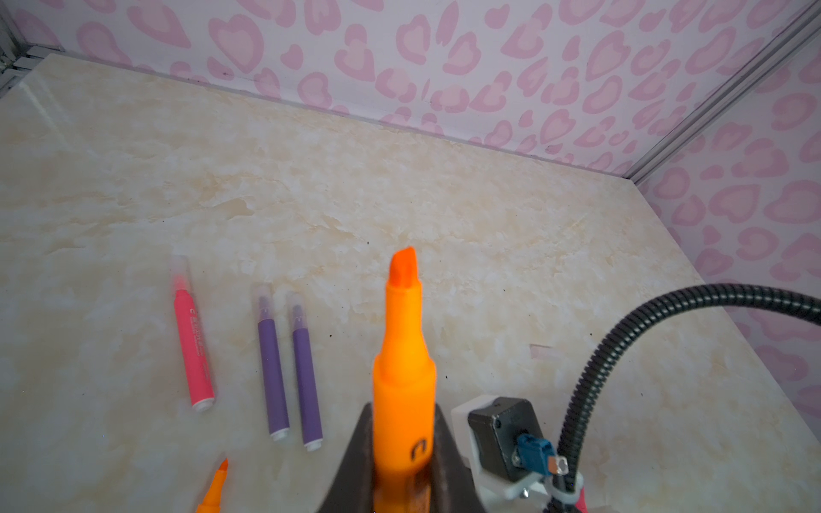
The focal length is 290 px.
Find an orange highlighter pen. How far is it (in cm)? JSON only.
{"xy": [417, 372], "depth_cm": 6.4}
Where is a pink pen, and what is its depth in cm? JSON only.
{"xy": [189, 326], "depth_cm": 25.5}
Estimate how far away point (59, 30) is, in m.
0.401
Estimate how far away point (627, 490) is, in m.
0.307
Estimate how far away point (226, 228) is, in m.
0.330
